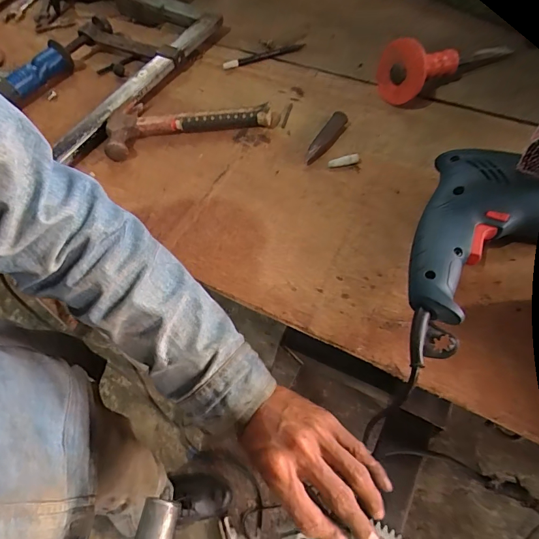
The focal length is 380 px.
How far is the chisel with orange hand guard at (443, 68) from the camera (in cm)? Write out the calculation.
Edges: (386, 102), (505, 46)
Actual size ~ 17.3 cm
Size in the image = sqrt((505 - 386)**2 + (102 - 46)**2) = 132 px
Distance from the camera = focal length * actual size / size in the image = 380 * 17.3 / 132 = 49.8 cm
